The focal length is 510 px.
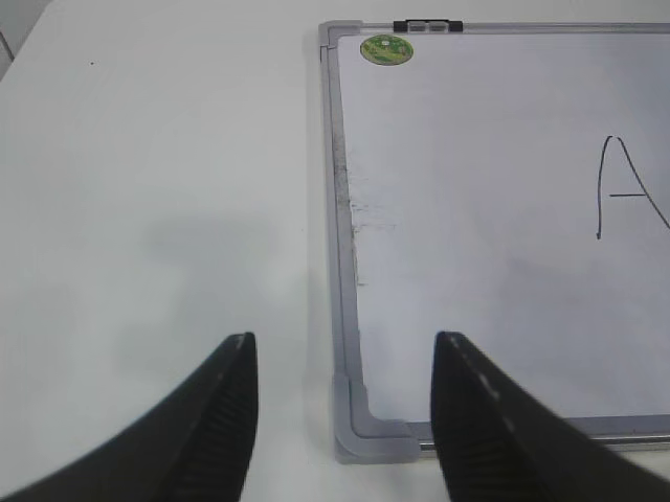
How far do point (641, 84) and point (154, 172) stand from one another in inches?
17.86

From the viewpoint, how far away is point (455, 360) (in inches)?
3.98

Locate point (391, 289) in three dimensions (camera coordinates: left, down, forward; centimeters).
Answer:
(-3.8, 3.8, 35.4)

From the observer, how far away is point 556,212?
39.7 cm

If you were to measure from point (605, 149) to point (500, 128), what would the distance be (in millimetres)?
87

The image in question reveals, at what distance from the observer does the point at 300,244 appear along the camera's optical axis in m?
0.377

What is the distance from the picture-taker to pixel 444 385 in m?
0.107

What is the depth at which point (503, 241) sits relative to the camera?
0.380 meters

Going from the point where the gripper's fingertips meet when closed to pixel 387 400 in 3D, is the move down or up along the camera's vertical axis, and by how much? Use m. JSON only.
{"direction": "down", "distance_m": 0.064}

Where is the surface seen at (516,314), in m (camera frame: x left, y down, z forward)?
(-0.120, 0.054, 0.344)

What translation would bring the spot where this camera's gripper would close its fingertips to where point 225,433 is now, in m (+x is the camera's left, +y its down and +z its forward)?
(0.022, 0.000, -0.028)

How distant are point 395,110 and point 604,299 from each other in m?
0.234

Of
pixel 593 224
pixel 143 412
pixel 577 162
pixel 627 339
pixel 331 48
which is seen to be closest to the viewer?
pixel 143 412

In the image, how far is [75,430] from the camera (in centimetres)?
29.5

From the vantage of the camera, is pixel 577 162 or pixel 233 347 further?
pixel 577 162

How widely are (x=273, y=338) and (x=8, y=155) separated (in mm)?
280

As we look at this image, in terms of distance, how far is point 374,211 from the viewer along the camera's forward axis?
39.6 centimetres

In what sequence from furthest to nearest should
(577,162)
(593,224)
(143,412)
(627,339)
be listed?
(577,162)
(593,224)
(627,339)
(143,412)

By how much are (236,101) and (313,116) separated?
7.4 centimetres

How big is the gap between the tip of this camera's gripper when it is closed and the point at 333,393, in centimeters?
19.9

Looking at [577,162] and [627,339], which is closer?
[627,339]

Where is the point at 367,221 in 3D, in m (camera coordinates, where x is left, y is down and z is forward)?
(-0.025, -0.009, 0.390)

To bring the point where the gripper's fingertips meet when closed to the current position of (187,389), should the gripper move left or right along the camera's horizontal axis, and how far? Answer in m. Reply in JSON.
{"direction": "left", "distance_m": 0.028}

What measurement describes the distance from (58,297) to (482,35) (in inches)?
18.25

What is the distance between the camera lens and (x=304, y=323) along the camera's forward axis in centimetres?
33.8

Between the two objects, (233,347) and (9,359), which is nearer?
(233,347)

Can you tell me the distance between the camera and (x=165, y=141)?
1.446 feet
